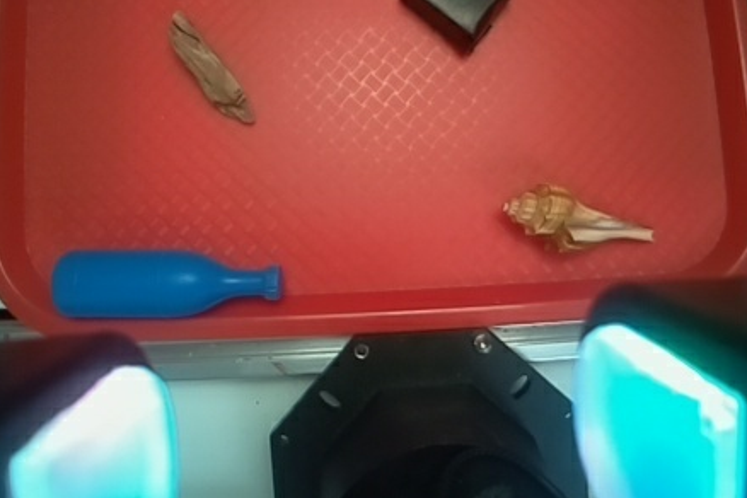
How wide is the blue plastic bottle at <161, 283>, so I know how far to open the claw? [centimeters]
3.3cm

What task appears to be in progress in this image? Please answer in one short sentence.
A gripper appears to be positioned to pick up or sort small objects.

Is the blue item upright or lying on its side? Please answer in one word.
Lying

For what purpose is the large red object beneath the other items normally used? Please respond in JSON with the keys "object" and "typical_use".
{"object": "tray", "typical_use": "carrying or holding items"}

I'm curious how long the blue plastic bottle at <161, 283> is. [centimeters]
11.7cm

